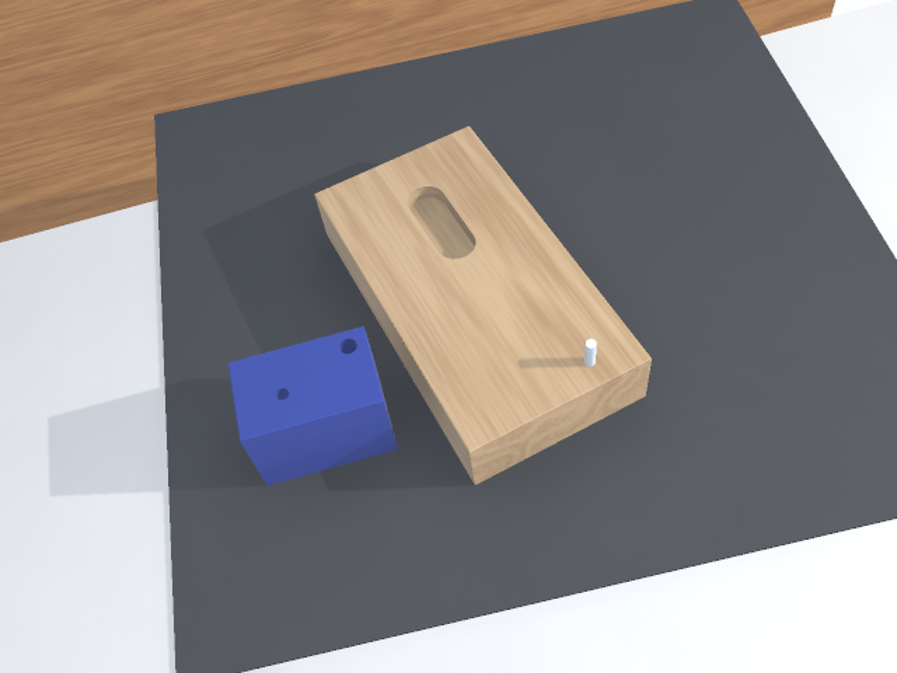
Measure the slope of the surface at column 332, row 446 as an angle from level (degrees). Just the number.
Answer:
90
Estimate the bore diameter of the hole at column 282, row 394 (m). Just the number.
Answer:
0.007
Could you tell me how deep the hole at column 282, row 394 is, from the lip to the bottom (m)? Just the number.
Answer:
0.004
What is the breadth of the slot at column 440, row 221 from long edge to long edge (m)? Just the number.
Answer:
0.022
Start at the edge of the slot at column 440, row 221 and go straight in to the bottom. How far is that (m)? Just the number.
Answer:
0.010
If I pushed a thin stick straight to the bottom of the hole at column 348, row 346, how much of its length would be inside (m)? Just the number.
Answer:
0.012
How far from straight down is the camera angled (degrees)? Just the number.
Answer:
34
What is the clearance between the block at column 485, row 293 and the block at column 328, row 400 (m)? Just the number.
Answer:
0.016
